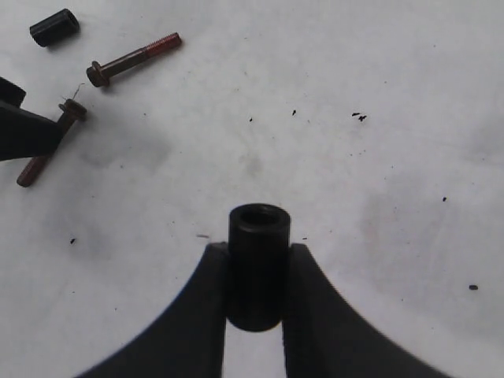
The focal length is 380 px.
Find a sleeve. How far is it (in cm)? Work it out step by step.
Pixel: (259, 237)
Endpoints: (254, 331), (260, 203)
Size in the image = √((260 - 254)² + (331 - 203)²) = 128 px
Physical size ≈ 3.7 cm
Distance = focal length × physical size / size in the image = 380 × 3.7 / 128 = 11.0 cm
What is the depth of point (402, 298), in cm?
21.7
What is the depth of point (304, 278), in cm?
9.4
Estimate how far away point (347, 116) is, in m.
0.247
